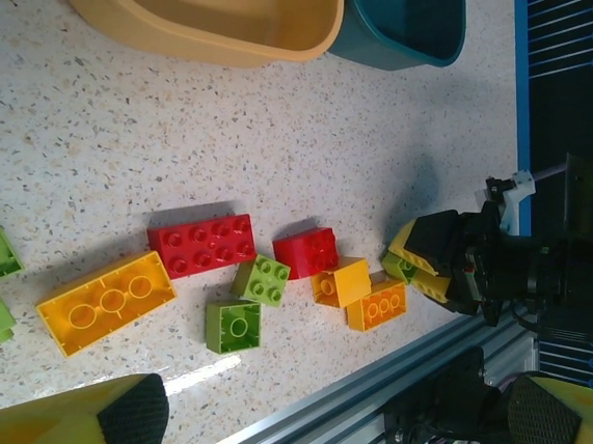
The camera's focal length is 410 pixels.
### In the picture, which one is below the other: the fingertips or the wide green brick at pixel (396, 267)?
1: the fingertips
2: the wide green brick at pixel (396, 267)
1

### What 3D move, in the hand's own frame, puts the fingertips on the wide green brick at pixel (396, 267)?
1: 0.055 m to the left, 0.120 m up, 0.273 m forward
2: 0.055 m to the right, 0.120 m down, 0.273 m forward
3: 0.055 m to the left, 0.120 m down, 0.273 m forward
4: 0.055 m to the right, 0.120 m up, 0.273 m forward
2

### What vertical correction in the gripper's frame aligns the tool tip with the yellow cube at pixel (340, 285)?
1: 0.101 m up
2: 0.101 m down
2

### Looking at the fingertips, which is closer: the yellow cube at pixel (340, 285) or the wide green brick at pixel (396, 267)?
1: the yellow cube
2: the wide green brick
1

